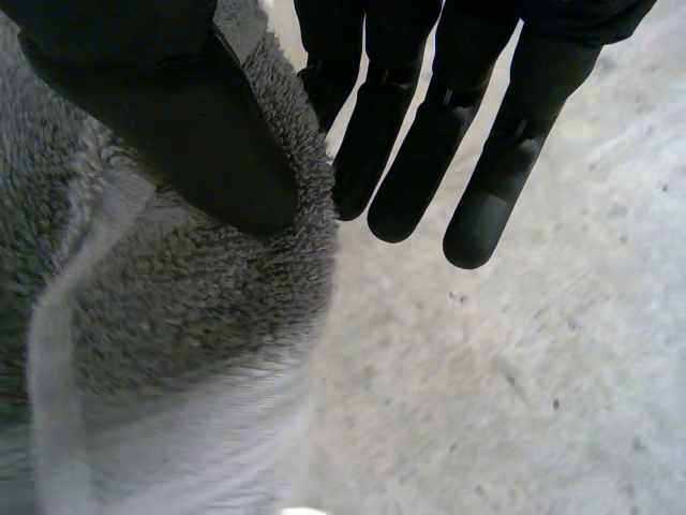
Would you say the spot at pixel (x=492, y=394) is behind the spot at pixel (x=609, y=118), depth-wise, from the camera's view? -> No
From where this photo was taken, how far away is the spot at pixel (x=453, y=430)? I need it in cm. -> 55.3
Find the depth of the spot at pixel (x=342, y=377). I need it in cm. -> 57.9
Estimate the distance from the camera to the spot at pixel (x=567, y=279). I need it in cm. -> 62.1
Can you tell me which is farther away, the spot at pixel (x=466, y=433) or the spot at pixel (x=534, y=256)? -> spot at pixel (x=534, y=256)
Estimate how far the spot at pixel (x=466, y=433) lies from the spot at pixel (x=609, y=118) in the physical scene. I need it in cm. -> 58.2
Checking: how far is the spot at pixel (x=342, y=377) from the spot at pixel (x=453, y=430)? I need it in cm. -> 16.2
